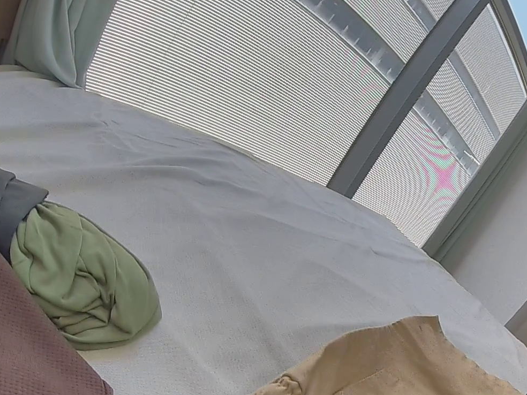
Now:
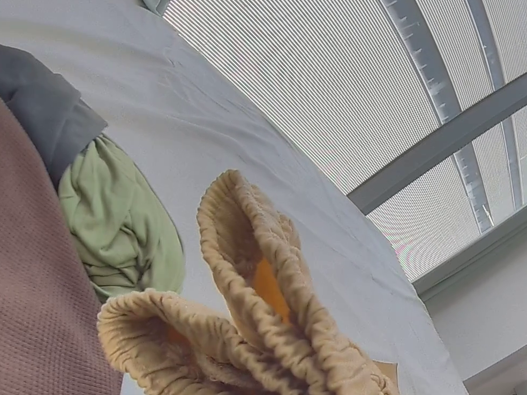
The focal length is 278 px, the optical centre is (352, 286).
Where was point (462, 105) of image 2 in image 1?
[405, 59]
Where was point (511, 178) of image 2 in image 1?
[481, 113]
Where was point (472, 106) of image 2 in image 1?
[413, 55]
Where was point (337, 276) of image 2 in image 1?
[334, 260]
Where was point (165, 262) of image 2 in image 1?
[130, 291]
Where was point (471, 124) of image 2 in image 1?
[418, 73]
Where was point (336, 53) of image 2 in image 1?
[261, 56]
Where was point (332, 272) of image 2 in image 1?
[327, 258]
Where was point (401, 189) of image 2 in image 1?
[376, 161]
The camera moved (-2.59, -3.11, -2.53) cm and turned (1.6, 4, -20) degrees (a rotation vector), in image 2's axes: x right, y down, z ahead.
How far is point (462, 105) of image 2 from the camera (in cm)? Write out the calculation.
Same point in image 1: (405, 59)
Lens distortion: too large to triangulate
Depth by eye ≈ 132.4 cm
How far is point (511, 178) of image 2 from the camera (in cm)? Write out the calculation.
Same point in image 1: (481, 113)
Lens distortion: too large to triangulate
Depth by eye ≈ 179.5 cm
